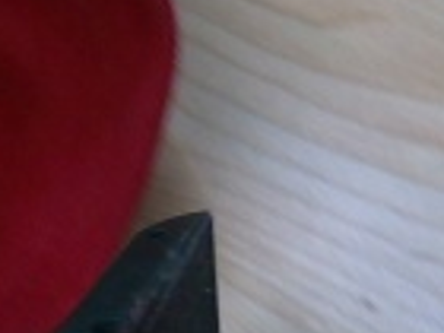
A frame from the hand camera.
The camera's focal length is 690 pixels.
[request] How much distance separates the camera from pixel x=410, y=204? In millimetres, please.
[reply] 151 mm
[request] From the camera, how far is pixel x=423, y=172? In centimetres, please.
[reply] 15.6 cm
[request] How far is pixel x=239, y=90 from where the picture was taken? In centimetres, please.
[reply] 18.4 cm
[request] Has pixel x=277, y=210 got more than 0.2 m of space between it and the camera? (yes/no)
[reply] No
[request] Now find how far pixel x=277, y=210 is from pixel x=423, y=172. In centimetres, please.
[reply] 3.5 cm
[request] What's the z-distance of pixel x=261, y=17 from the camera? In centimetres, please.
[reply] 19.9 cm
